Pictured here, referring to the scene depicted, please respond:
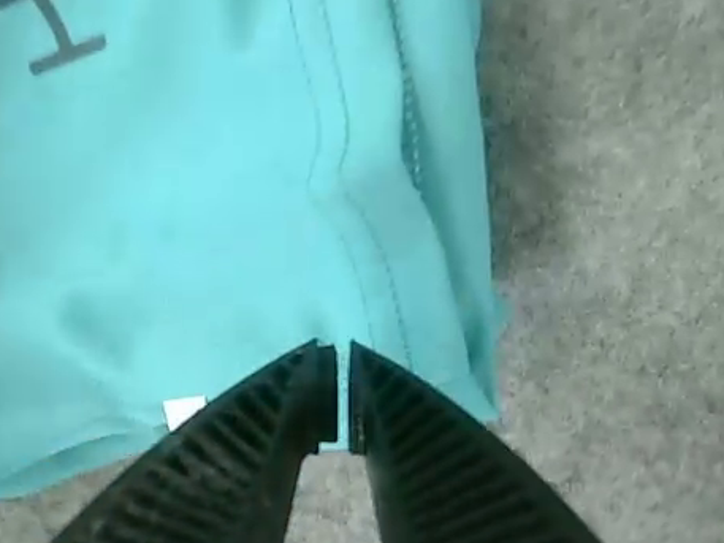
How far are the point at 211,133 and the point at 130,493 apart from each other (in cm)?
7.8

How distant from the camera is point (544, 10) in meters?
0.14

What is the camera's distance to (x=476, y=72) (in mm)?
151

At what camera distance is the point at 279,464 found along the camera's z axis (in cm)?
10.5

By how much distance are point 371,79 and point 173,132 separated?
0.141ft

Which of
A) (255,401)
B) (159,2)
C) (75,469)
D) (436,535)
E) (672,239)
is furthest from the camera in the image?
(75,469)

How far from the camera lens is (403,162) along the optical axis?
5.54 inches

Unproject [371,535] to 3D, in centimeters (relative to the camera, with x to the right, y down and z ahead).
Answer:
(0.3, 7.6, 20.8)

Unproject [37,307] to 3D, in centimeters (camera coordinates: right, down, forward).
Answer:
(-7.5, 0.8, 16.9)

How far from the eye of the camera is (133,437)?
186 millimetres

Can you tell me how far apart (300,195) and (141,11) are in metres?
0.05

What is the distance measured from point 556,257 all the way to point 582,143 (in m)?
0.03

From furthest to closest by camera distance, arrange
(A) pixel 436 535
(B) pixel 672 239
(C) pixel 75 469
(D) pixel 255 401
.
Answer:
1. (C) pixel 75 469
2. (B) pixel 672 239
3. (D) pixel 255 401
4. (A) pixel 436 535

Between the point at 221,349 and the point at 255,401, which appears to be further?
the point at 221,349

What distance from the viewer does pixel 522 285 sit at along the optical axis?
0.561 feet

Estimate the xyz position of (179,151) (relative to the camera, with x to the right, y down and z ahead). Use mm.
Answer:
(-38, -25, 150)

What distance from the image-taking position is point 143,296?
6.54 inches

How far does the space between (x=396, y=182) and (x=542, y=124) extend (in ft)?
0.12

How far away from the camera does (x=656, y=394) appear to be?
0.593 ft

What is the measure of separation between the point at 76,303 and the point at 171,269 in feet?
0.08

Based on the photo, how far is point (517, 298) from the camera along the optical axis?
0.566 ft

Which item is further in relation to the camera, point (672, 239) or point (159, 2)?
point (672, 239)
